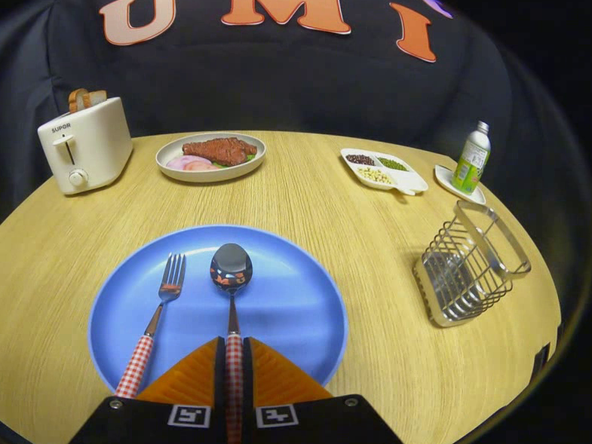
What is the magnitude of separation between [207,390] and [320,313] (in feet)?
0.415

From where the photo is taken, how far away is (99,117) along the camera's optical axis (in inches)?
10.14

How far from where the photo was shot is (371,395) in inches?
5.40

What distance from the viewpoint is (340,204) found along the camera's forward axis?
34.5 cm

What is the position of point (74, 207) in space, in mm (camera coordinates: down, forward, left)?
(-37, 274, 344)

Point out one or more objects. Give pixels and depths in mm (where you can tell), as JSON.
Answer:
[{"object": "spoon", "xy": [232, 291], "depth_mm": 184}, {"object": "fork", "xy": [156, 315], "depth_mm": 154}, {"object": "wire cutlery holder", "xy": [467, 265]}, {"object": "blue plate", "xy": [289, 307], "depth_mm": 194}]

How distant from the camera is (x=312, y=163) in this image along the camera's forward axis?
45.5cm

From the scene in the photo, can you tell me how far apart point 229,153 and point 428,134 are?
2.214ft

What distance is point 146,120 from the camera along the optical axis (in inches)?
23.60

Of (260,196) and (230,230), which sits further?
(260,196)

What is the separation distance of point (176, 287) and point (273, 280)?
0.088 metres

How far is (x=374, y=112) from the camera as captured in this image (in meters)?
0.645

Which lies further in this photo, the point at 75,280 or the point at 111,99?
the point at 111,99

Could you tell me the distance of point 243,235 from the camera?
239 mm

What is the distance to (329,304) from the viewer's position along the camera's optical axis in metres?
0.187

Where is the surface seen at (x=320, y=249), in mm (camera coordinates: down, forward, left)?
(33, 267, -27)

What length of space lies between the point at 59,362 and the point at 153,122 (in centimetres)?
74.9

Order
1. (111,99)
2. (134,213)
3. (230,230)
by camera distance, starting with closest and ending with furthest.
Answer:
(230,230) < (134,213) < (111,99)
